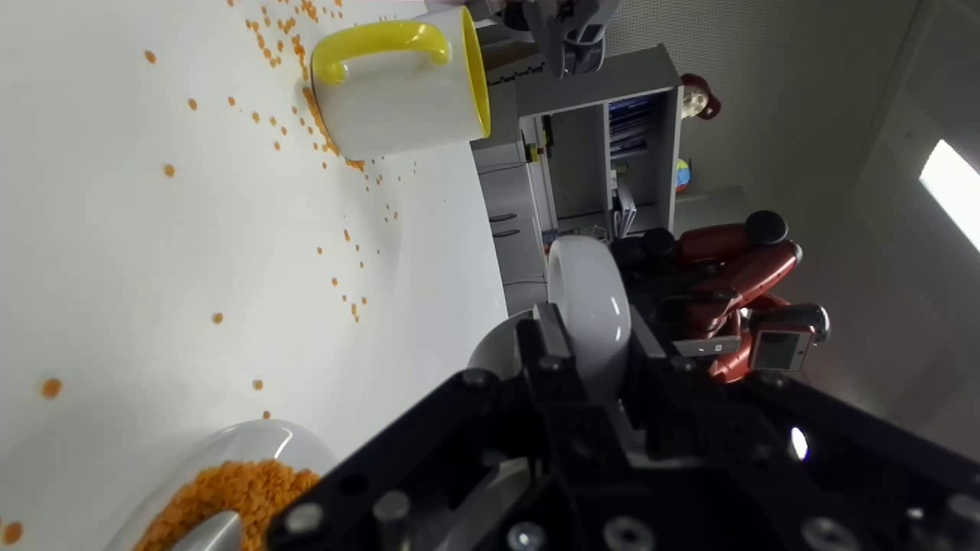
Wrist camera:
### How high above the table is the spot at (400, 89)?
0.053 m

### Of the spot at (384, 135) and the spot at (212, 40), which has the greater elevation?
The spot at (384, 135)

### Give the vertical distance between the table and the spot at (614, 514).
0.136 m

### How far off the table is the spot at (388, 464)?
0.099 m

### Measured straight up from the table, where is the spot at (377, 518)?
0.100 m

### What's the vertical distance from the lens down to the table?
0.136 m

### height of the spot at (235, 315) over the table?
0.000 m

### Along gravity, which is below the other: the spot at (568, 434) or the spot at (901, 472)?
The spot at (568, 434)

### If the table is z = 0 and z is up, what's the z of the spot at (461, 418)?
0.109 m

